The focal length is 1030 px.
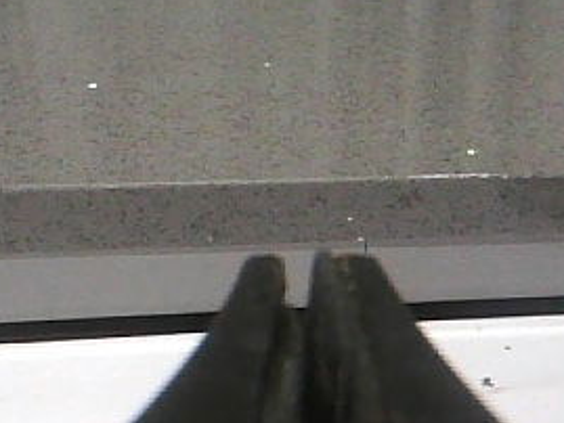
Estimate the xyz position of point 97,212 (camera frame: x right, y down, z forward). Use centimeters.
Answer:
(-9.9, 0.0, 56.2)

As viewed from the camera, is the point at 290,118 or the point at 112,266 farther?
the point at 290,118

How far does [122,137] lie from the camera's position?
613 mm

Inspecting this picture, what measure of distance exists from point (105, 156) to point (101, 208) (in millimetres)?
41

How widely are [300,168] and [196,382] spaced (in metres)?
0.489

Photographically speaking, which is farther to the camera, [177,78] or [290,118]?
[177,78]

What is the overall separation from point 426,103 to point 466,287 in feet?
0.418

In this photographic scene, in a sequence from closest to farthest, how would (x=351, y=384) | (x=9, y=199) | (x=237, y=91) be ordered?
(x=351, y=384)
(x=9, y=199)
(x=237, y=91)

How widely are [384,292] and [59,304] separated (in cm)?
50.3

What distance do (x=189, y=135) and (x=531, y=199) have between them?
20.4 cm

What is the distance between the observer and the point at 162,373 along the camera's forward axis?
570 millimetres

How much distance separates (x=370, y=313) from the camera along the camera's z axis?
103mm

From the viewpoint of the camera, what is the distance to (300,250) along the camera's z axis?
58.2cm

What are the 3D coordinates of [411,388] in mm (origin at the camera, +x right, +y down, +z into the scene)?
(11, 15, 87)

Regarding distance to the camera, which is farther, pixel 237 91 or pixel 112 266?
pixel 237 91

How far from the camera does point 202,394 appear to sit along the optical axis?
87mm

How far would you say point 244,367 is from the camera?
0.092 metres

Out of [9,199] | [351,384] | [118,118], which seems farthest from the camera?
[118,118]

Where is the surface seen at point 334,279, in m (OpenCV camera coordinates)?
(0.006, 0.007, 0.114)

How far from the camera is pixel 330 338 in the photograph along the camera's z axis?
0.347 ft

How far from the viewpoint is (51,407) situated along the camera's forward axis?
21.47 inches

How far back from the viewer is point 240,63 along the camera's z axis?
73.1 centimetres

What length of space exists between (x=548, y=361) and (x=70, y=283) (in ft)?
0.881
